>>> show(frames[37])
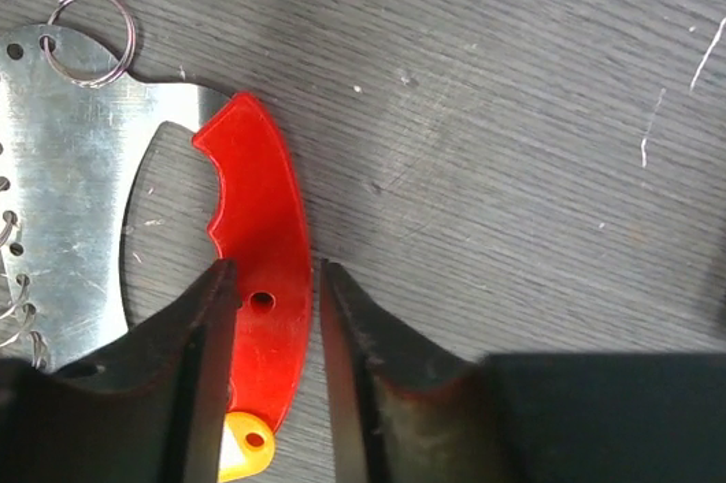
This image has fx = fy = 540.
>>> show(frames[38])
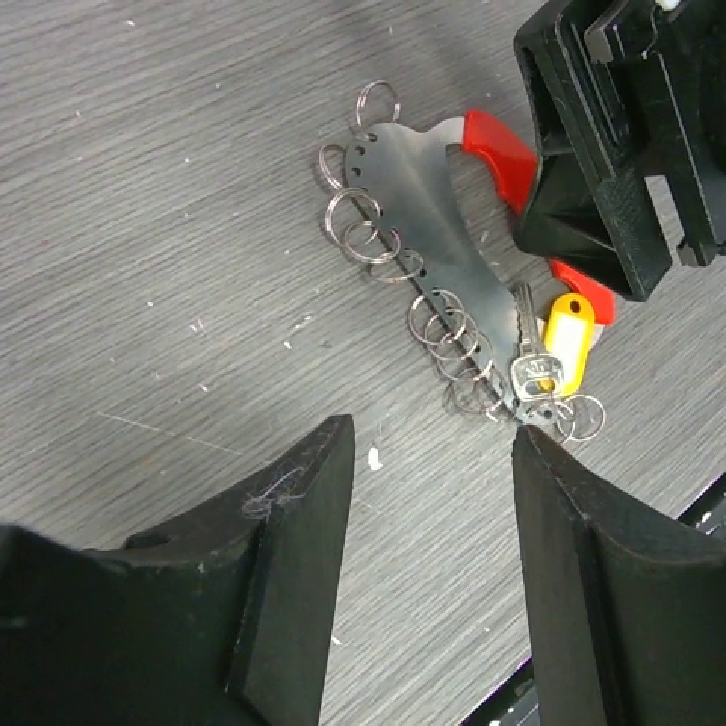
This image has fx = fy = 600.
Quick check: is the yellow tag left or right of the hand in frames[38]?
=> right
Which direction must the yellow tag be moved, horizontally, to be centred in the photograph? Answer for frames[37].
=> right
